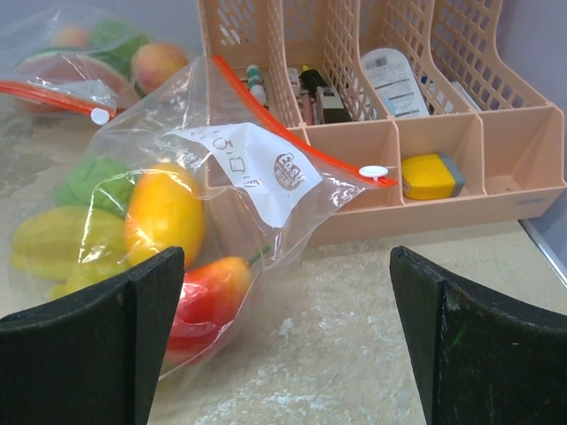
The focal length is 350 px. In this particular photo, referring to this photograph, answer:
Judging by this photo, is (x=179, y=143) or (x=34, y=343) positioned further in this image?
(x=179, y=143)

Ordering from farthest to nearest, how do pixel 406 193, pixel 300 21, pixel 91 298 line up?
pixel 300 21, pixel 406 193, pixel 91 298

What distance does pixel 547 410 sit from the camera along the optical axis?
0.210 ft

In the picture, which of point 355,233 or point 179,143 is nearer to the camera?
point 179,143

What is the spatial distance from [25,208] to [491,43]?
1.758ft

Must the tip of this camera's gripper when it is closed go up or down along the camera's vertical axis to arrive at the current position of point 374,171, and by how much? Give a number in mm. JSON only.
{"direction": "up", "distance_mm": 41}

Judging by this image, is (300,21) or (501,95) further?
(300,21)

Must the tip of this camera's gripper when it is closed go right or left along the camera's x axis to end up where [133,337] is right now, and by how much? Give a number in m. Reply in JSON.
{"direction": "left", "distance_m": 0.045}

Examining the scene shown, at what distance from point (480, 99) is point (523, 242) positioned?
186 mm

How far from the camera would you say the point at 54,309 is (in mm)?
82

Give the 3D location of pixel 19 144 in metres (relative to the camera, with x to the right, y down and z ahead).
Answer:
(-0.327, -0.088, 0.417)

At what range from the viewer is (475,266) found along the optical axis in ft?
1.030

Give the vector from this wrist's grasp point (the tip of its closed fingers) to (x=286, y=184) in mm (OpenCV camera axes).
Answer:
(-1, -35, 55)

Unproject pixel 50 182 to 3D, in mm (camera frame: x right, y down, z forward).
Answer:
(-262, -38, 376)

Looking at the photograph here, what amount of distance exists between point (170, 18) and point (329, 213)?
529 mm

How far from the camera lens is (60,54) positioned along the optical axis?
15.27 inches

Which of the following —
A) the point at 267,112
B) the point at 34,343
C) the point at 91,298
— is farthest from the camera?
the point at 267,112

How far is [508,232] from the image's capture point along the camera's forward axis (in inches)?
13.36

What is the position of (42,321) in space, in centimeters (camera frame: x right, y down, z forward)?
(-5.1, 2.2, 7.1)

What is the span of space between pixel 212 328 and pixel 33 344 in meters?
0.163

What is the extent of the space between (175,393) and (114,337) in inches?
7.12

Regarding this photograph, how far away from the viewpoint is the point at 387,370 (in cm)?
25.5

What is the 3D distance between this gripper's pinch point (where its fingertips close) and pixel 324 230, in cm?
16.3

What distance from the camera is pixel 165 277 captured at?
12.7 centimetres

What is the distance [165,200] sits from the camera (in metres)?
0.256

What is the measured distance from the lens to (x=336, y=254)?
0.321 metres

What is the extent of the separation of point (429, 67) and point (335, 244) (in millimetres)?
231
